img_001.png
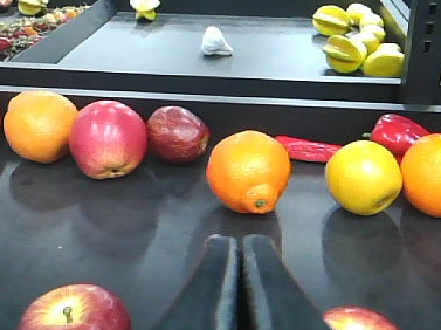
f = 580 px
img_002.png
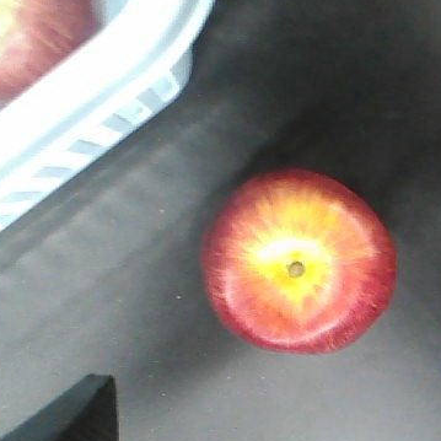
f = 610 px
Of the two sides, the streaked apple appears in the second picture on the right.
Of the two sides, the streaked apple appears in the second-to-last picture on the left.
